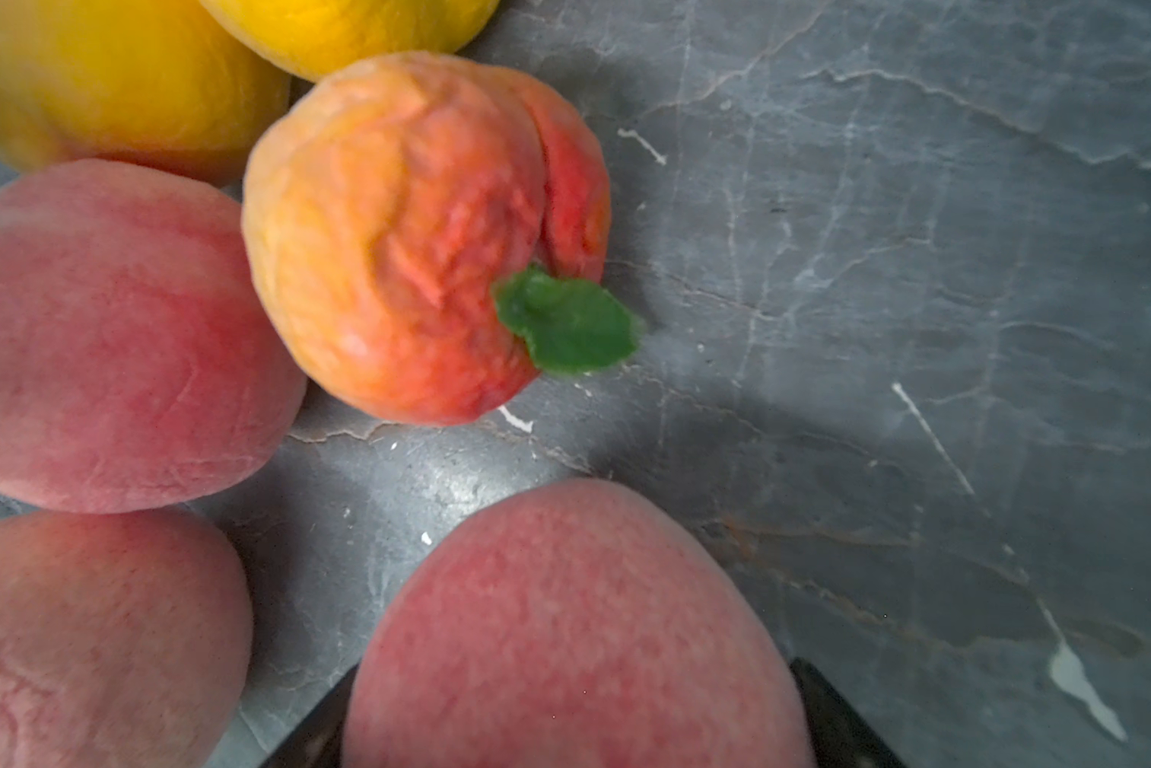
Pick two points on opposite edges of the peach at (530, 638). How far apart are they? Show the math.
Real span ≈ 5.8 cm
Opposite edges: (371, 638), (770, 638)
Span in the image = 770 - 371 = 399 px
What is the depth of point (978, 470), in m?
0.101
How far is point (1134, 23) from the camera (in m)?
0.097
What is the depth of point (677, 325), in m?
0.123
